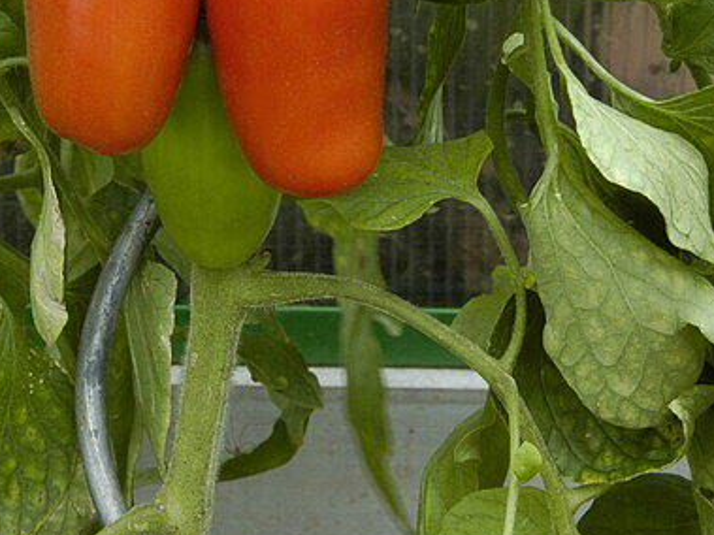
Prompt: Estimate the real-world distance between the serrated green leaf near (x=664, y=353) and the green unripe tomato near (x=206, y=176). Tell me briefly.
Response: Around 114 mm, point to point.

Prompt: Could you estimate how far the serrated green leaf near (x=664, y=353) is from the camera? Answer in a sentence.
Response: It's roughly 644 mm from the lens.

